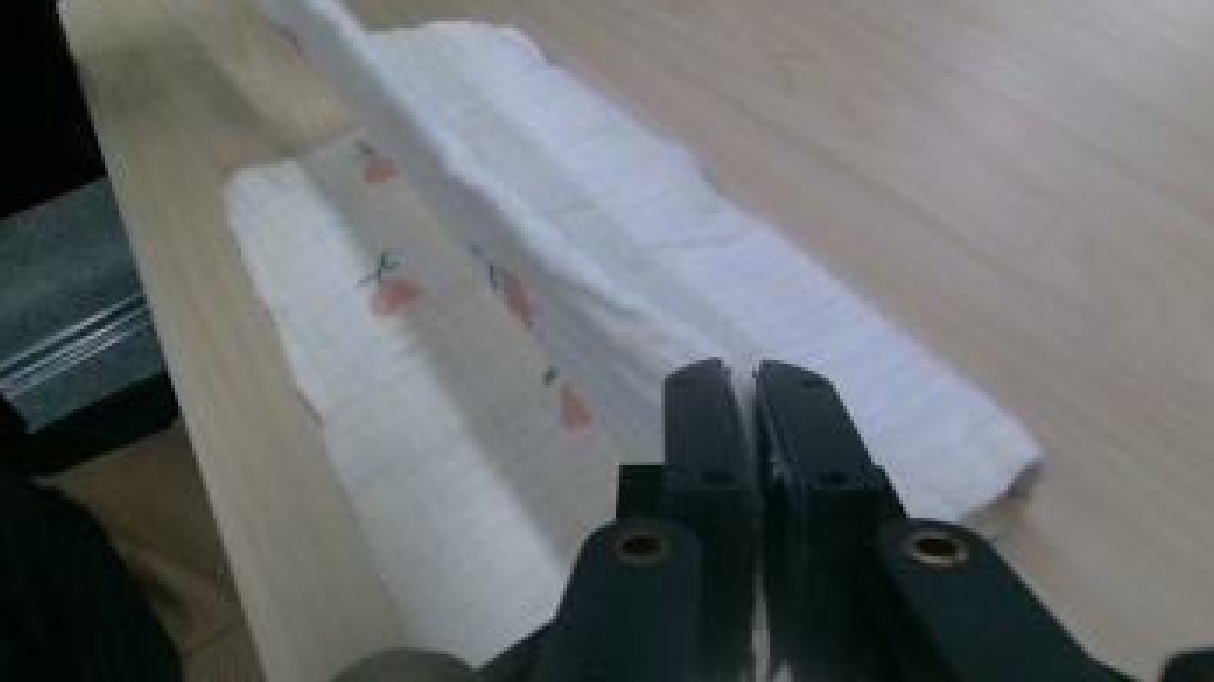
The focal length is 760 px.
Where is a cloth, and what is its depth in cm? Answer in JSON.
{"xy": [502, 257], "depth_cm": 18.8}
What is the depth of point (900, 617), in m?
0.064
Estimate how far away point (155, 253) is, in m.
0.279
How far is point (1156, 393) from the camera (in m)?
0.193
